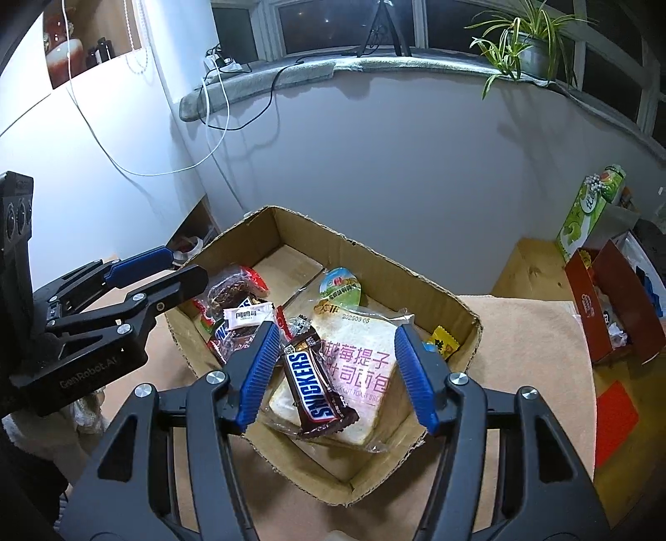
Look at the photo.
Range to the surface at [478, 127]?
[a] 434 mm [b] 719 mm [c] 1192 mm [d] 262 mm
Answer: a
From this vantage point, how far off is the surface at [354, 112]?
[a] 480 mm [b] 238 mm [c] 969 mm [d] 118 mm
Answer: a
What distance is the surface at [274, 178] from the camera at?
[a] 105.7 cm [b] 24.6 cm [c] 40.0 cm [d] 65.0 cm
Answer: d
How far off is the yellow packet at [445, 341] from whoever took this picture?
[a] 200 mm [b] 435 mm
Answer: a
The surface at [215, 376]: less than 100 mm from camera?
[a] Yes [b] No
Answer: a
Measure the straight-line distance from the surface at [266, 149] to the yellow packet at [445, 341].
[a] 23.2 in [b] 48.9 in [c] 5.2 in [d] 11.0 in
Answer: a
